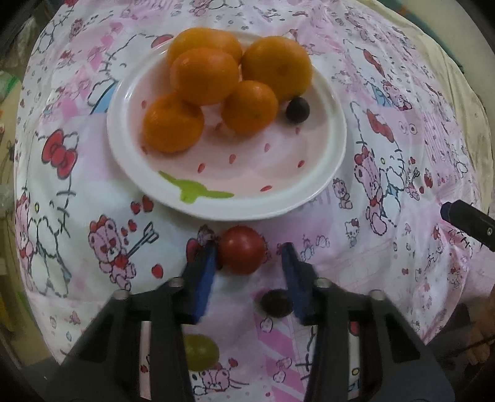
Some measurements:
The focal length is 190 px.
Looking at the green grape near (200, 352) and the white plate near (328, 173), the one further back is the white plate.
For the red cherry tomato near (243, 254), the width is 3.0 cm.
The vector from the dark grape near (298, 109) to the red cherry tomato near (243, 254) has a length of 12.6 cm.
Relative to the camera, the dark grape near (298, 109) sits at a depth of 14.9 cm.
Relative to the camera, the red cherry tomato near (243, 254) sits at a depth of 10.7 cm.
